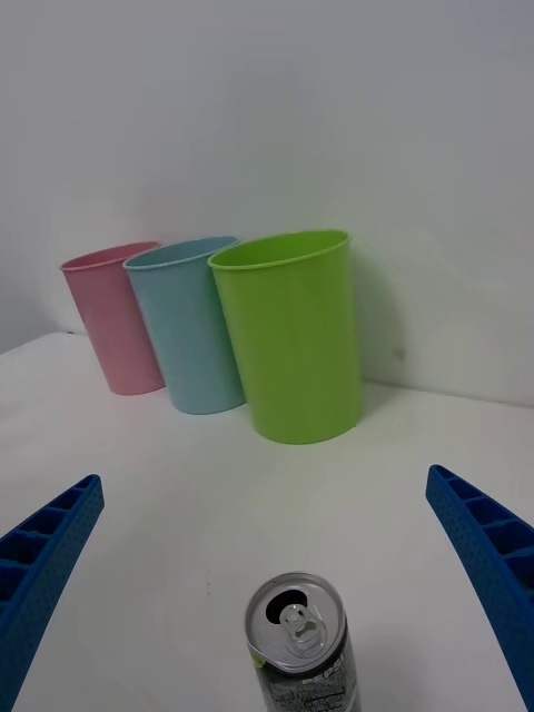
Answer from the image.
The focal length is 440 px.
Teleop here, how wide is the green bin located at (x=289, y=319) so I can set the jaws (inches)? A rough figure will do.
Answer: 6 in
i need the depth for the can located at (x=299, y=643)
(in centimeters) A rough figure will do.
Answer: 21 cm
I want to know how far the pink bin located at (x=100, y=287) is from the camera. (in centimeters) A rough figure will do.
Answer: 65 cm
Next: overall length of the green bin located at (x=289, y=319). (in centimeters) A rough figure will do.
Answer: 27 cm
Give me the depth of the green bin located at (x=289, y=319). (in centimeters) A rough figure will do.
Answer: 46 cm
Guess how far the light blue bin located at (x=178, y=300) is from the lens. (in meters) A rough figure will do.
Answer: 0.56 m
